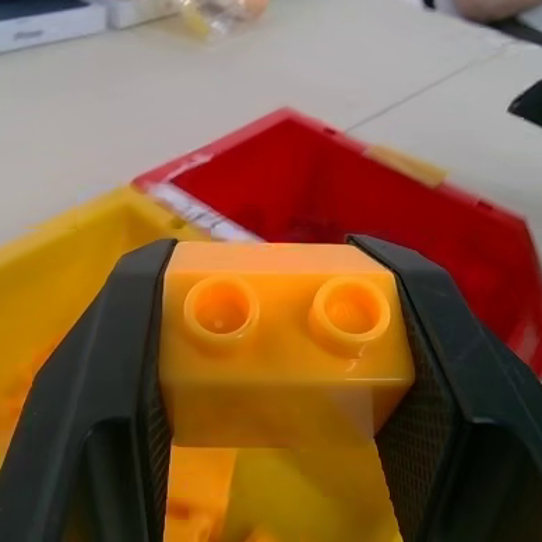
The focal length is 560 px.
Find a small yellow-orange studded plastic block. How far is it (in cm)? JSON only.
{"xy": [287, 349], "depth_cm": 7.1}
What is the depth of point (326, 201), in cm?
32.0
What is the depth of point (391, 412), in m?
0.074
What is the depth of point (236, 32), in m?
0.646
